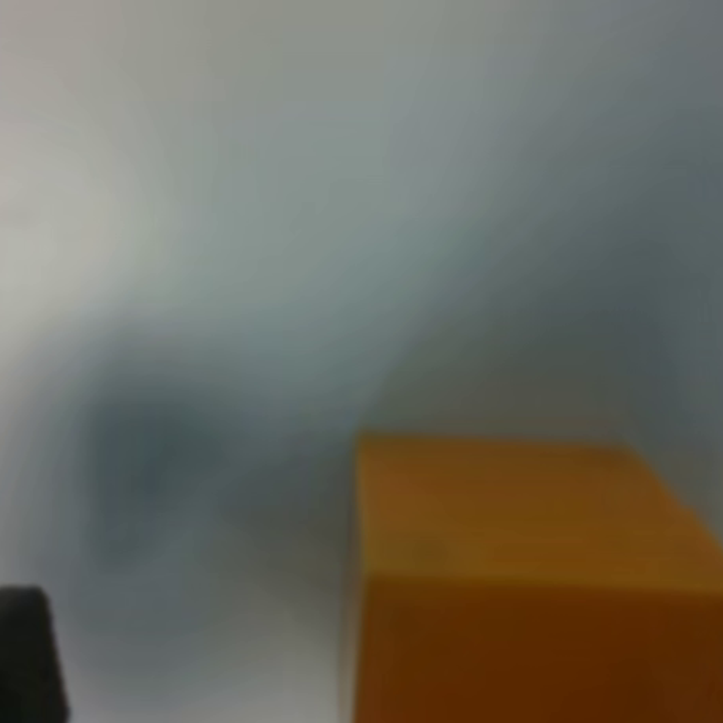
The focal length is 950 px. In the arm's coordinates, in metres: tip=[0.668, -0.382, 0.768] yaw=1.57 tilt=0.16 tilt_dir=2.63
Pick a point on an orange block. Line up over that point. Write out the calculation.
Orange block: at (542, 600)
Going straight down, the gripper lands at: (417, 629)
Offset right in the image ≈ 0.009 m
Offset up in the image ≈ 0.017 m
Image right, in the arm's axes = (cos(yaw), sin(yaw)) = (cos(1.57), sin(1.57)) = (0.001, 1.000)
Image up, in the arm's axes = (-sin(yaw), cos(yaw)) = (-1.000, 0.001)
Move = offset right · image right + offset up · image up = 0.009 · (0.001, 1.000) + 0.017 · (-1.000, 0.001) = (-0.017, 0.009) m
Target = tip + move = (0.668, -0.382) + (-0.017, 0.009) = (0.651, -0.373) m
Length of the move = √((-0.017)² + 0.009²) = 0.019 m
Lined up to begin with (within 0.02 m)? 0.019 < 0.02, so yes
